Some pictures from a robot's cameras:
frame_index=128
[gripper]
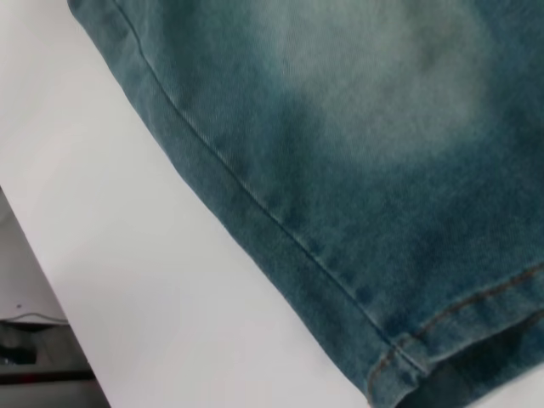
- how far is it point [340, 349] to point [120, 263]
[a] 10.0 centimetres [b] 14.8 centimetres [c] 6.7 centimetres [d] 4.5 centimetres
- [b]
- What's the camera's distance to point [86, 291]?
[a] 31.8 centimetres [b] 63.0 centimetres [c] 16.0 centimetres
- [a]
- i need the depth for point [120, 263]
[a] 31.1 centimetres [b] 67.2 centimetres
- [a]
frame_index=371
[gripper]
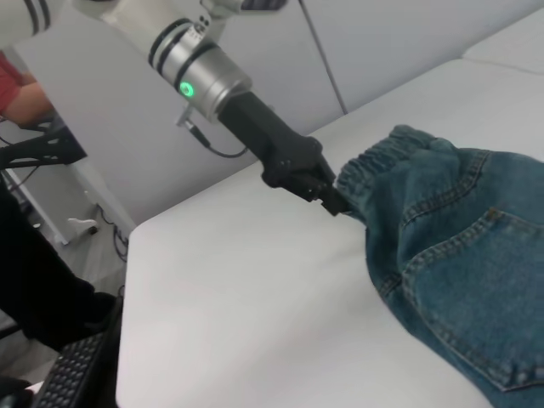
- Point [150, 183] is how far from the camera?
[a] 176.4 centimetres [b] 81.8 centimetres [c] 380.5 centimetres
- [b]
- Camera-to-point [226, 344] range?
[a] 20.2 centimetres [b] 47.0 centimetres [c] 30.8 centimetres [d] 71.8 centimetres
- [b]
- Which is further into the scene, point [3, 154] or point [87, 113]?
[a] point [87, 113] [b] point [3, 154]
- [b]
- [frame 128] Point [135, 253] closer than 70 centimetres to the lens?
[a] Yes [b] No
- [a]
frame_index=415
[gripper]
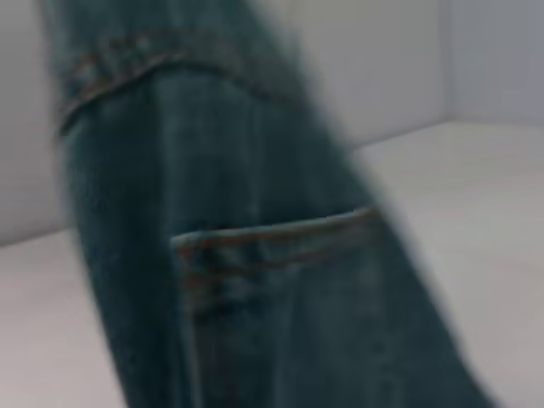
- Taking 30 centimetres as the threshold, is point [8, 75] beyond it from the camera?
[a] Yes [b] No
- [a]
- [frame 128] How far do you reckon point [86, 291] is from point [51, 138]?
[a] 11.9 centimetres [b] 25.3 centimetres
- [a]
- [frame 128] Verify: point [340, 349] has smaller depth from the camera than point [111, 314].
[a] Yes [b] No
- [a]
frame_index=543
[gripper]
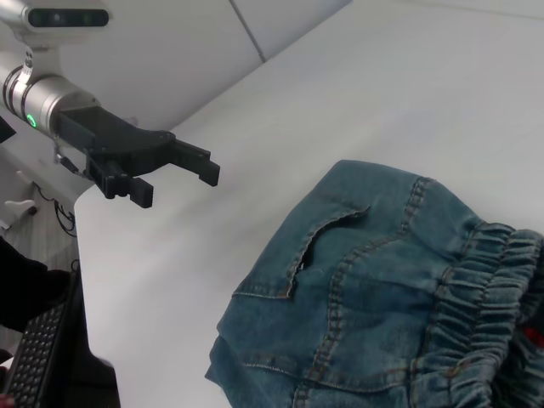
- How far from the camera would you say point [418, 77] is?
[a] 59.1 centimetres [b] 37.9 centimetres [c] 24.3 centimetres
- [a]
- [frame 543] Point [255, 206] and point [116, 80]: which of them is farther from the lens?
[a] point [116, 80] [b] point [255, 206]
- [a]
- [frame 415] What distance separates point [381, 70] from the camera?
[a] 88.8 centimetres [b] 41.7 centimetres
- [a]
